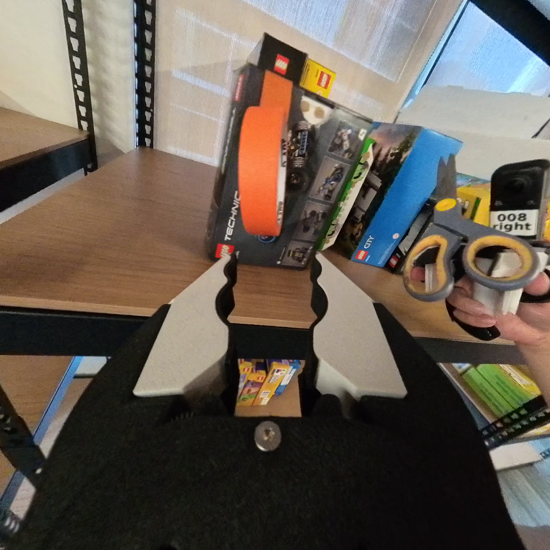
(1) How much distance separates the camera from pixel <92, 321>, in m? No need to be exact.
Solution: 0.19 metres
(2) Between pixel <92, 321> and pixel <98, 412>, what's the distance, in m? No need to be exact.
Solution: 0.17 metres
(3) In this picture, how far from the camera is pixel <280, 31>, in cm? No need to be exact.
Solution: 56 centimetres
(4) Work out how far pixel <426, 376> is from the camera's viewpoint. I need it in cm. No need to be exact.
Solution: 7 centimetres
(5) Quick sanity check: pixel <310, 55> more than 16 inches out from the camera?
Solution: yes
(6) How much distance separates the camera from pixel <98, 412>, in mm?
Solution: 58 millimetres
